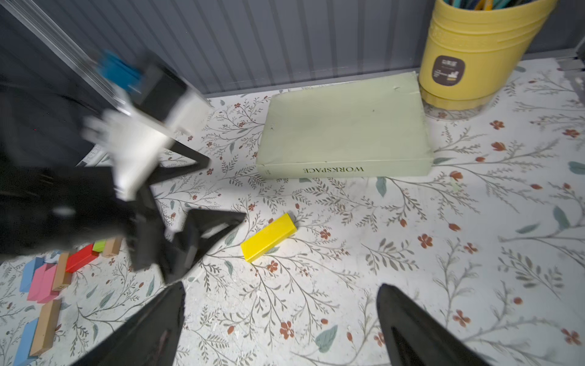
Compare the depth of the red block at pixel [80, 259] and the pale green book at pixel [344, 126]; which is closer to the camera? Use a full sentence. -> From the camera's viewpoint, the closer of the red block at pixel [80, 259] and the pale green book at pixel [344, 126] is the pale green book.
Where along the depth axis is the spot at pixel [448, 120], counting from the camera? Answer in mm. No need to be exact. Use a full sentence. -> The camera's distance to the spot at pixel [448, 120] comes out to 336 mm.
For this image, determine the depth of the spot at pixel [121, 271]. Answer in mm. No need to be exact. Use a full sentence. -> The z-distance from the camera to the spot at pixel [121, 271] is 385 mm.
